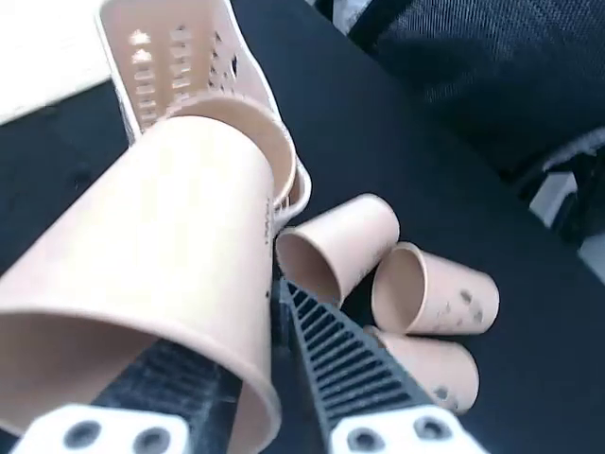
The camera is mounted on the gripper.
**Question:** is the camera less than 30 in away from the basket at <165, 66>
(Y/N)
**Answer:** Y

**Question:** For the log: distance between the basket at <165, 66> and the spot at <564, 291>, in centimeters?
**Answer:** About 42.4 cm, straight-line.

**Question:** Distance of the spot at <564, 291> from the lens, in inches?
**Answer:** Its depth is about 17.1 in.

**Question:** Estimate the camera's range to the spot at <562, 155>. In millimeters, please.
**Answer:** Estimated at 738 mm.

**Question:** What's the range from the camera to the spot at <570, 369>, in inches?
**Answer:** Estimated at 16.1 in.

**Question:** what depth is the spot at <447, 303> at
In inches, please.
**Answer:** About 13.1 in.

